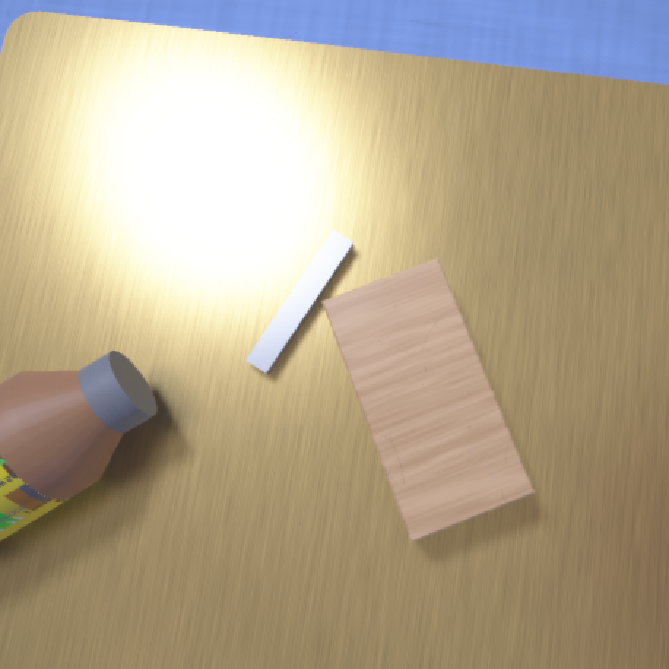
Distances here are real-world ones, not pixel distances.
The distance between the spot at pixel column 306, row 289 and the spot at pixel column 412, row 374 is 6.2 cm.
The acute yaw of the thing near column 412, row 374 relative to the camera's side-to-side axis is 70°.
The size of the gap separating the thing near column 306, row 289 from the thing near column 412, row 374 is 0.7 cm.
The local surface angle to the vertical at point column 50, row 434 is 54°.
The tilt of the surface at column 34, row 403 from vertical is 56°.
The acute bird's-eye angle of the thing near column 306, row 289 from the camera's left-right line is 57°.
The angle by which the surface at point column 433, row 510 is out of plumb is 90°.
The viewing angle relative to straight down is 11°.
